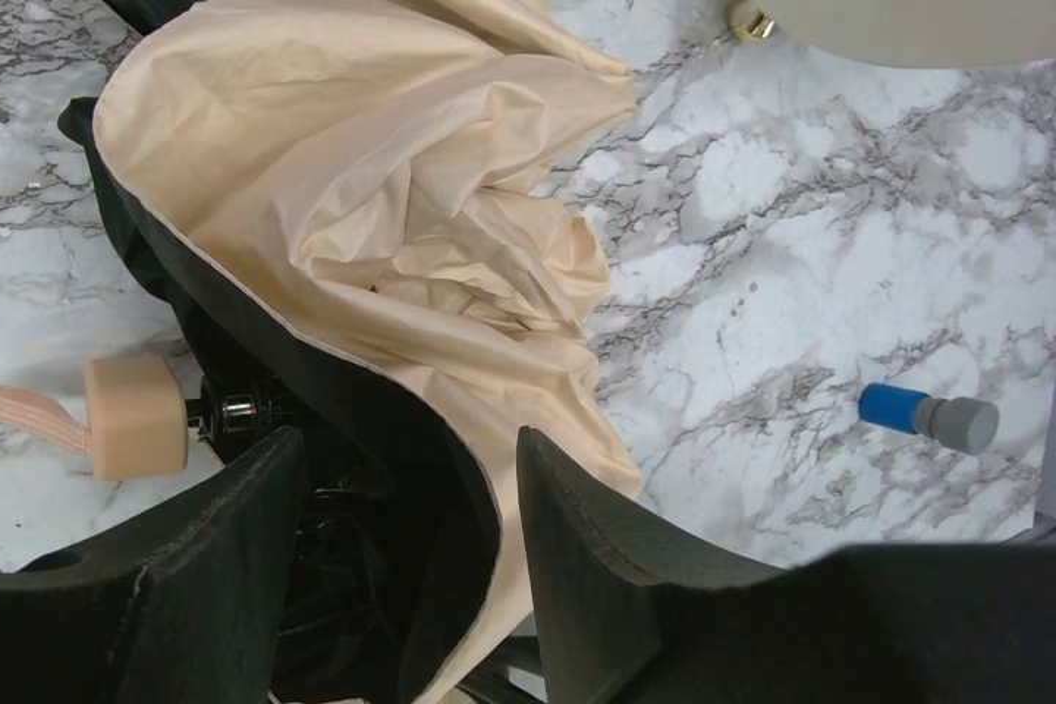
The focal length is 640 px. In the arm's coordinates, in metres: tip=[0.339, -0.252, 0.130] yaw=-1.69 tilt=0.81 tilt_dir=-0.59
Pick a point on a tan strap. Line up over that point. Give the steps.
Tan strap: pixel (60, 426)
Going straight down, the gripper lands at: (398, 432)
Error right in the image: about -0.077 m
Error up in the image: about -0.004 m
Image right, in the arm's axes = (cos(yaw), sin(yaw)) = (cos(-1.69), sin(-1.69)) = (-0.119, -0.993)
Image up, in the arm's axes = (-sin(yaw), cos(yaw)) = (0.993, -0.119)
Move = error right * image right + error up * image up = -0.077 * (-0.119, -0.993) + (-0.004) * (0.993, -0.119) = (0.005, 0.077) m
New position = tip + move = (0.339, -0.252) + (0.005, 0.077) = (0.344, -0.175) m
Length of the move = sqrt(0.005^2 + 0.077^2) = 0.077 m
Already lined up (within 0.02 m)? 0.077 >= 0.02, so no
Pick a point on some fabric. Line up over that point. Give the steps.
Fabric: pixel (336, 135)
Going straight down, the gripper lands at: (398, 432)
Error right in the image: about -0.008 m
Error up in the image: about 0.072 m
Image right, in the arm's axes = (cos(yaw), sin(yaw)) = (cos(-1.69), sin(-1.69)) = (-0.119, -0.993)
Image up, in the arm's axes = (-sin(yaw), cos(yaw)) = (0.993, -0.119)
Move = error right * image right + error up * image up = -0.008 * (-0.119, -0.993) + 0.072 * (0.993, -0.119) = (0.072, -0.001) m
New position = tip + move = (0.339, -0.252) + (0.072, -0.001) = (0.411, -0.253) m
Length of the move = sqrt(0.072^2 + (-0.001)^2) = 0.072 m
Already lined up (within 0.02 m)? 0.072 >= 0.02, so no
